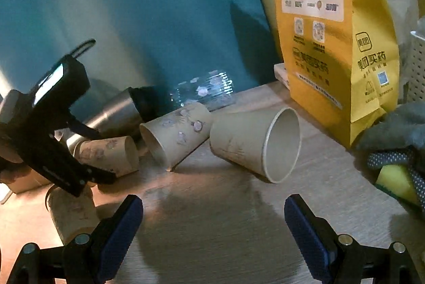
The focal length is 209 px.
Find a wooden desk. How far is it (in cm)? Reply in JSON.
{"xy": [216, 239], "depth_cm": 17.4}
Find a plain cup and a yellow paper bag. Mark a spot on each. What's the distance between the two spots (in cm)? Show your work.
Plain cup: at (257, 144), depth ~ 17.6 cm
Yellow paper bag: at (328, 29), depth ~ 15.3 cm
Gap in the image plane ~ 12.7 cm
Depth gap = 17.6 - 15.3 = 2.3 cm
Straight-line distance = sqrt(gap in the image plane**2 + depth gap**2) = sqrt(12.7**2 + 2.3**2) = 12.9 cm
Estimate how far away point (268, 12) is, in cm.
32.0
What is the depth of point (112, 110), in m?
0.31
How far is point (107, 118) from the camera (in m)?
0.31
